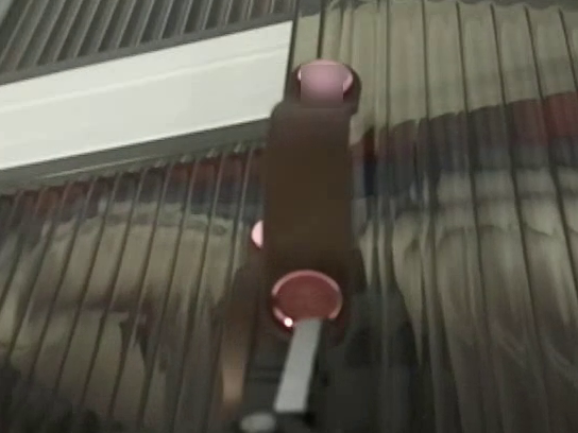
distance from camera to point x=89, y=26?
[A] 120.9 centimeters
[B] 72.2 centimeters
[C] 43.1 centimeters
[C]

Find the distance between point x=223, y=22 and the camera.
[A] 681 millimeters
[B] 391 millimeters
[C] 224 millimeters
[B]

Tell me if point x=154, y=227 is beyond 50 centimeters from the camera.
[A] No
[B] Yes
[A]

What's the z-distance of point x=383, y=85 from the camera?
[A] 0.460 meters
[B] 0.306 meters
[B]

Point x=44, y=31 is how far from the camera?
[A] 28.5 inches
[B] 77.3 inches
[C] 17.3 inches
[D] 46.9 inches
[C]

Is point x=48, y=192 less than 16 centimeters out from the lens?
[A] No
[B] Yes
[A]

